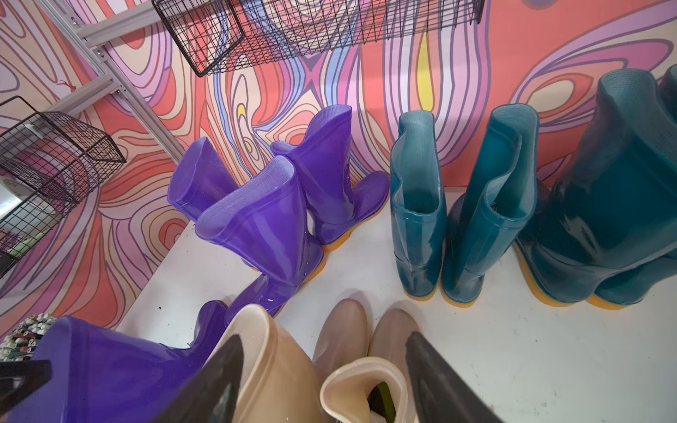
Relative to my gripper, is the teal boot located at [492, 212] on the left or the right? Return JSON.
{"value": "right"}
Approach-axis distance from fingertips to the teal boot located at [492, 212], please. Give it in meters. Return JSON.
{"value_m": 0.129}
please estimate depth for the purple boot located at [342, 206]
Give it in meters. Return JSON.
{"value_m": 0.471}
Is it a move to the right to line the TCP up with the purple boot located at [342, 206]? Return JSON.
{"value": true}
